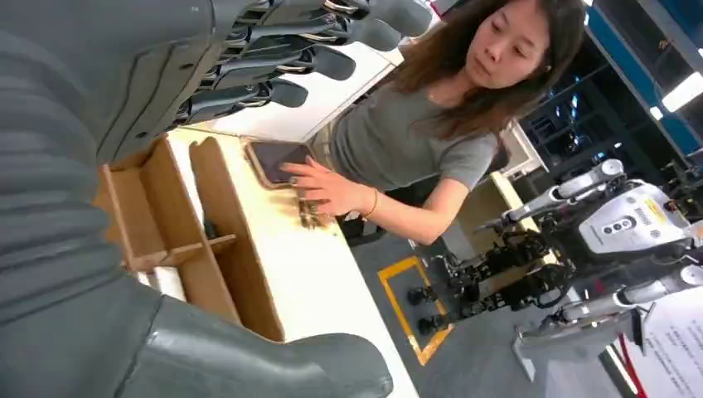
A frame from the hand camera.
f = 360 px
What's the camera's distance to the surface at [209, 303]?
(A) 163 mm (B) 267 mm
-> B
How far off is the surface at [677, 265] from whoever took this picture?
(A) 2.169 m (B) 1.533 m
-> B
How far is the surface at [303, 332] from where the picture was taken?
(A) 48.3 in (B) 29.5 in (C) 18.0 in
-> C
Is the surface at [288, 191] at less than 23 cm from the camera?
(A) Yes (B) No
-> B
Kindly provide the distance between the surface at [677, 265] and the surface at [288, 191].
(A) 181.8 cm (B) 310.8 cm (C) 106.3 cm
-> A
